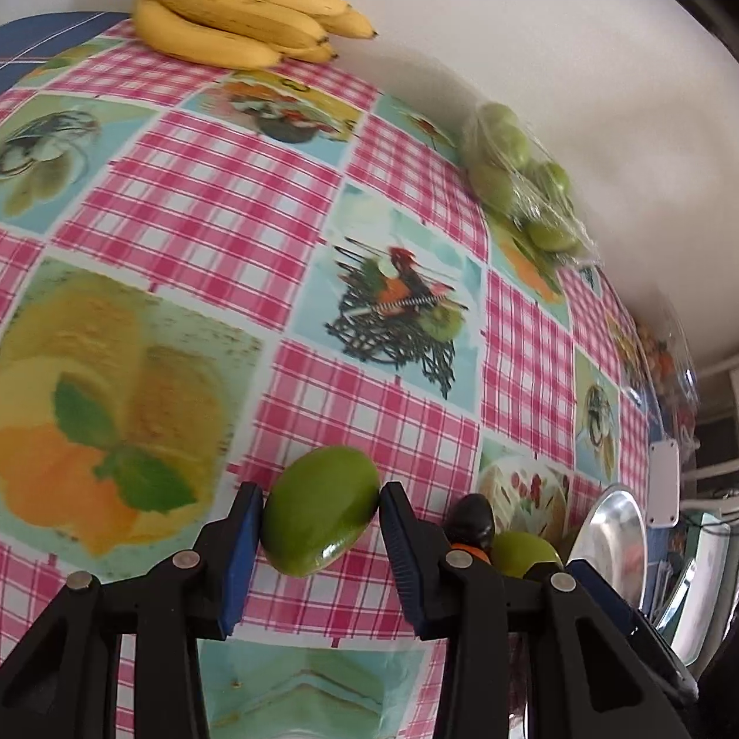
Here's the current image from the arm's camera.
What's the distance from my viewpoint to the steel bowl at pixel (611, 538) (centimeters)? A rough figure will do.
24 cm.

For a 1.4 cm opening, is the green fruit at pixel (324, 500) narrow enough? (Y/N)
N.

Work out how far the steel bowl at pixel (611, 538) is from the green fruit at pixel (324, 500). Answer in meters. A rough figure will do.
0.33 m.

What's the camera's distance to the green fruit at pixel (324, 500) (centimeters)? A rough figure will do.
11 cm.

